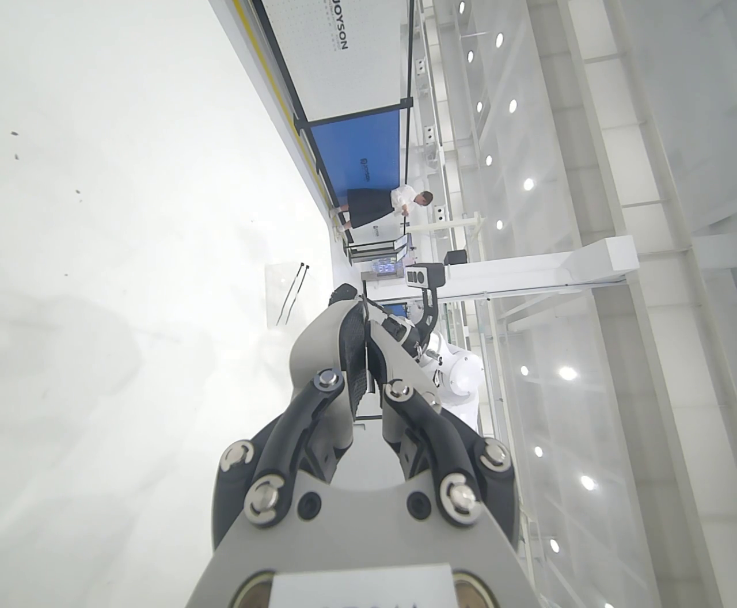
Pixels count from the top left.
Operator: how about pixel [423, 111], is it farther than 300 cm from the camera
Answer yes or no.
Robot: Yes
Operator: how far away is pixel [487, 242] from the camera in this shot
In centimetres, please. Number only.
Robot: 415
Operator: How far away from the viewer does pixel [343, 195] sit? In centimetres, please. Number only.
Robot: 283
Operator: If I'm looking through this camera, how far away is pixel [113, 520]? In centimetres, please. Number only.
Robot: 15
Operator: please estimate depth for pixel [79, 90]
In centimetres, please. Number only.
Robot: 15
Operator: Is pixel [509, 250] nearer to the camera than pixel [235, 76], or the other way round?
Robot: pixel [235, 76]
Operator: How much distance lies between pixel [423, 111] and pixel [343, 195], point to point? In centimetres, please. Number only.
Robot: 267
